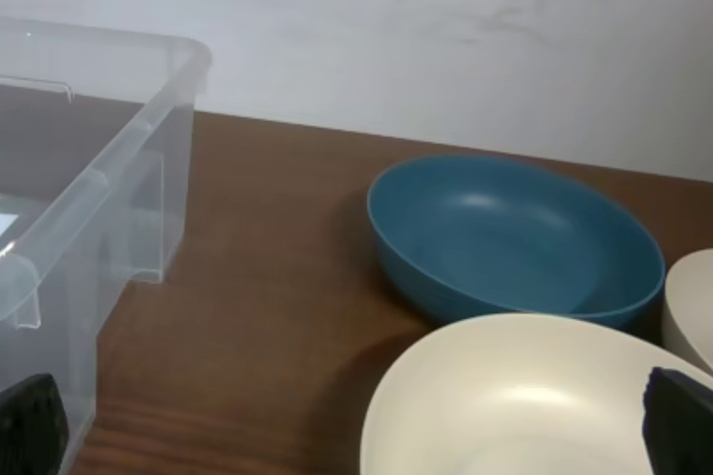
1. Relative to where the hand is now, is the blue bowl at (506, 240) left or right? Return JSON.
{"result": "right"}
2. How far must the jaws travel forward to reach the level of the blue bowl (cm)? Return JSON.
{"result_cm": 31}
